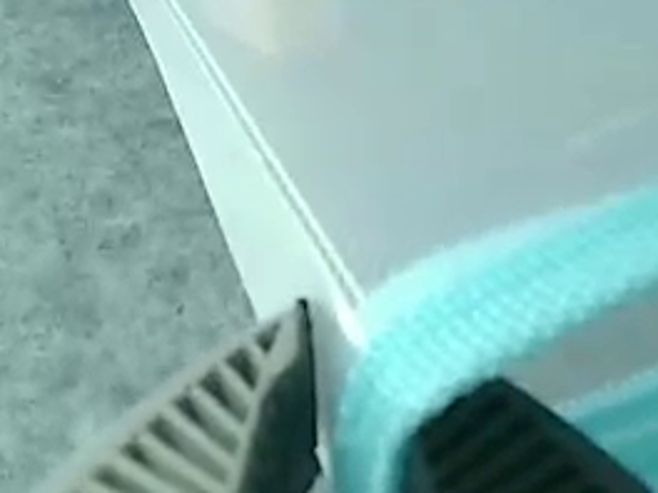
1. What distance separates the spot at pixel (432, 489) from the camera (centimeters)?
9.9 centimeters
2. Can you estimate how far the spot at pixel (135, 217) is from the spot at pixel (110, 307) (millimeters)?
19 millimeters
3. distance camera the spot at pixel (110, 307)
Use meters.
0.225 meters
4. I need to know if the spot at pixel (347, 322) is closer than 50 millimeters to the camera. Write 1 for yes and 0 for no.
0
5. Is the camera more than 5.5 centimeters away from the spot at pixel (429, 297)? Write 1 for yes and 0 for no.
1
